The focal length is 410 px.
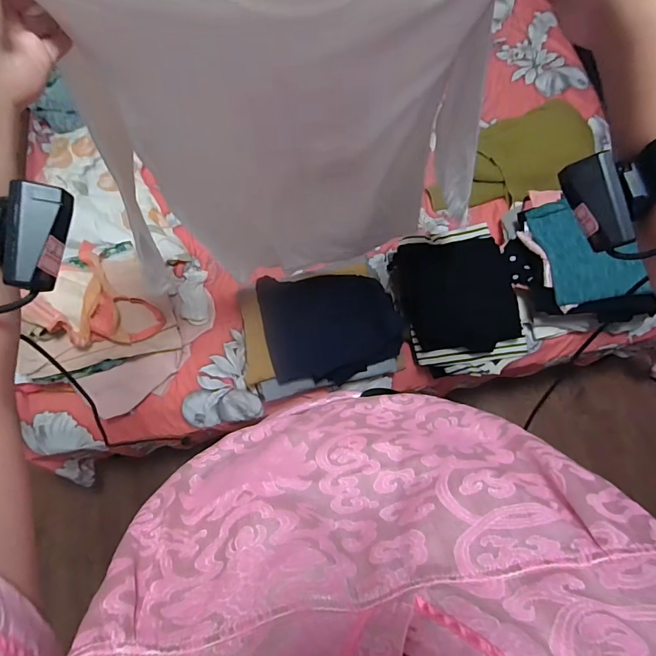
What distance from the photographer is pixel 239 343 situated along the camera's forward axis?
1024 millimetres

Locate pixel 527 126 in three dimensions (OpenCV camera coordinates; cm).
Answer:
(51.9, -52.5, 106.1)

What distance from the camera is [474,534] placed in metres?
0.244

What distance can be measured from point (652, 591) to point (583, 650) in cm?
4.3

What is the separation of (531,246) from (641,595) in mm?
831

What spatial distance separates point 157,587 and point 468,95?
0.569 metres

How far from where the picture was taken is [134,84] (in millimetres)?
428

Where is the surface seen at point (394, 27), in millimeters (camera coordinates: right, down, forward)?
(62, -283, 384)

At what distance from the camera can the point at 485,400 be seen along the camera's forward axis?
1.343m

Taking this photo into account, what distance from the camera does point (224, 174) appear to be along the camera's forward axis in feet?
1.892

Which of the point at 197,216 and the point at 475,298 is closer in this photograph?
the point at 197,216

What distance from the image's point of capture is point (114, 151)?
49.7cm

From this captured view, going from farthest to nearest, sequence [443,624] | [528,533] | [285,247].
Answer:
1. [285,247]
2. [528,533]
3. [443,624]

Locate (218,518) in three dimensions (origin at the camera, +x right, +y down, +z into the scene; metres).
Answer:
(-0.074, 0.130, 0.277)

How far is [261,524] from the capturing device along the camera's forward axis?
0.259 m

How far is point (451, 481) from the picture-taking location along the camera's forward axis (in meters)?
0.282

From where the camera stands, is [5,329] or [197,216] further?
[197,216]

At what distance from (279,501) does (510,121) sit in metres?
1.207

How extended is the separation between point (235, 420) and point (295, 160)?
0.671m

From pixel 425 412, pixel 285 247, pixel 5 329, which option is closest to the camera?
pixel 5 329

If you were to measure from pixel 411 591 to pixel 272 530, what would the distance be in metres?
0.089

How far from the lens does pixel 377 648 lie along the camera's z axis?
0.188 metres

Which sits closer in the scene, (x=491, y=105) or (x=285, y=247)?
(x=285, y=247)
